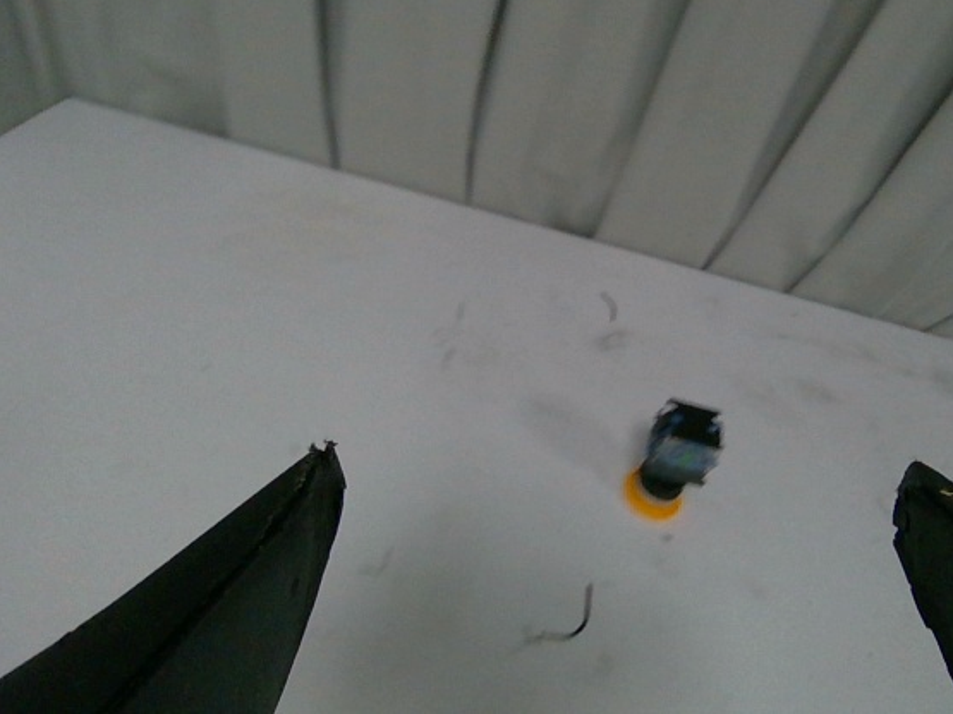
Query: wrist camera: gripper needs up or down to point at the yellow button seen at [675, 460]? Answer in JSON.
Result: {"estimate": "down"}
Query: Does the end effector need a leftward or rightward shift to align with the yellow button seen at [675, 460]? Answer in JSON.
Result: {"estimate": "right"}
